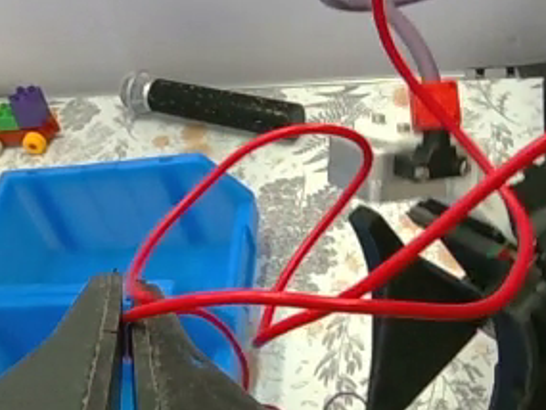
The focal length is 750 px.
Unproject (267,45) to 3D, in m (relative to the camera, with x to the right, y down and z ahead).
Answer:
(-0.009, -0.189, 0.904)

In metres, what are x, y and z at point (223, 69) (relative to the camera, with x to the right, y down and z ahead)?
(-0.063, -0.168, 0.942)

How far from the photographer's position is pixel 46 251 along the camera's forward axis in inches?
29.31

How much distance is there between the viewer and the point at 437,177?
31.6 cm

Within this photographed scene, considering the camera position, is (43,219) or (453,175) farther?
(43,219)

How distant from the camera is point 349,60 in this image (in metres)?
0.905

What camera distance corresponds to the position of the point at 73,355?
0.319ft

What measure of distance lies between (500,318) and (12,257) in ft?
1.641

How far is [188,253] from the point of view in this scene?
73.2cm

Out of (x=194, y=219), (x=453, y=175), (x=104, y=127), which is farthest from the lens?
(x=104, y=127)

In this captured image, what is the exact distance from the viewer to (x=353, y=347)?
0.634 m

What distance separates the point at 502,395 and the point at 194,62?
688 mm

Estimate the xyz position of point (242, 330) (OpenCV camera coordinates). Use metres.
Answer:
(-0.026, 0.103, 0.621)

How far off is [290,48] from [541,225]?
603 millimetres

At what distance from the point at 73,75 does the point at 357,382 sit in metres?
0.593

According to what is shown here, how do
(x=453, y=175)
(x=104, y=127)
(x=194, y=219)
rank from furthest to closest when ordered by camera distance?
(x=104, y=127), (x=194, y=219), (x=453, y=175)

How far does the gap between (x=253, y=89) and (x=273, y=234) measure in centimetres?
25.7

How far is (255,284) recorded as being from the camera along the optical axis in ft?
2.265

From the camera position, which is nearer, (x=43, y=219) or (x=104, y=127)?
(x=43, y=219)

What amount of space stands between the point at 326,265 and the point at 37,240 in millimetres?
284

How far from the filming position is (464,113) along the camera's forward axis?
31.50 inches

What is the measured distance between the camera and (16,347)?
624mm
